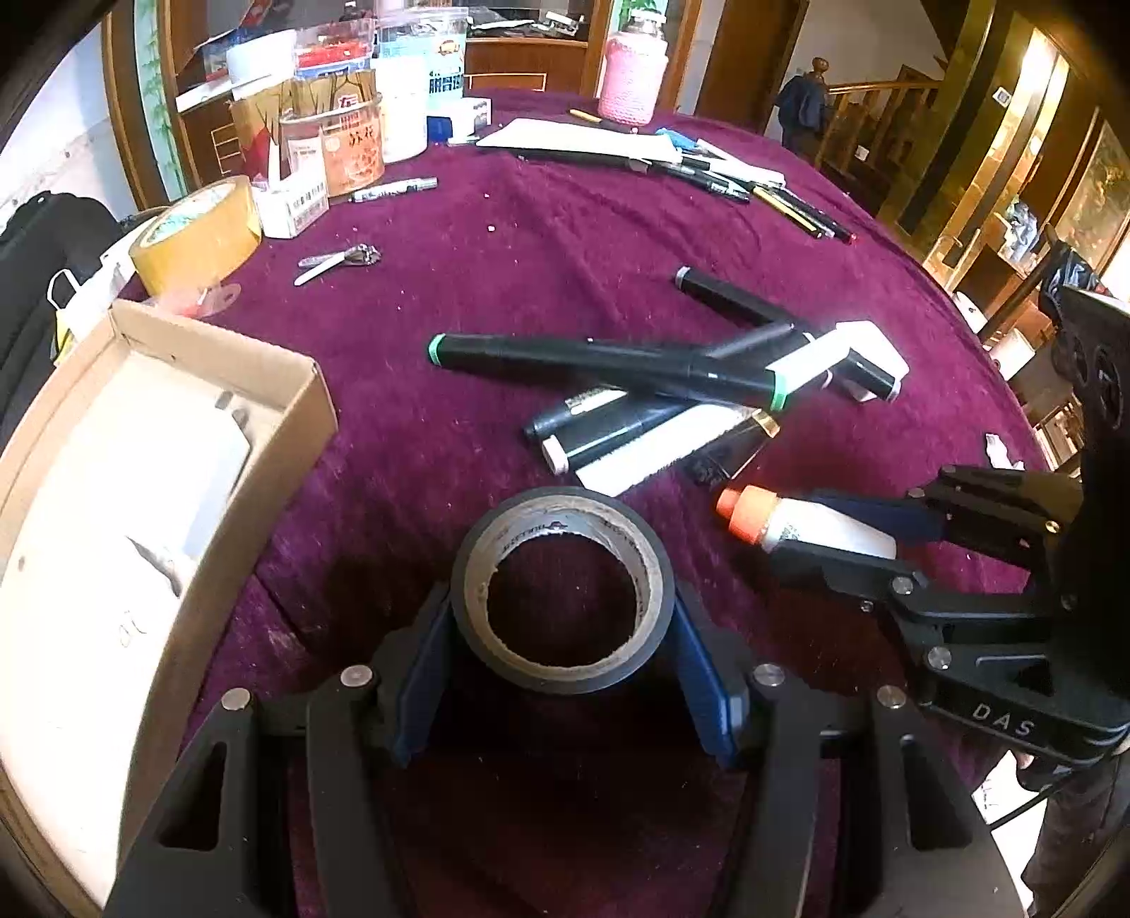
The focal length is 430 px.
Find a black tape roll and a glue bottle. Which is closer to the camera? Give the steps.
Black tape roll: at (558, 683), depth ≈ 9.4 cm
Glue bottle: at (827, 530), depth ≈ 12.7 cm
Depths: 9.4 < 12.7
Closer: black tape roll
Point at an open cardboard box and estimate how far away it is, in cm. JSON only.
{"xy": [297, 396], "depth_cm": 12.5}
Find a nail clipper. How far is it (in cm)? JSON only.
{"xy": [340, 258], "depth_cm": 21.2}
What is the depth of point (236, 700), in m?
0.06
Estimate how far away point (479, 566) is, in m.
0.11
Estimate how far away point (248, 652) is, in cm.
11.2
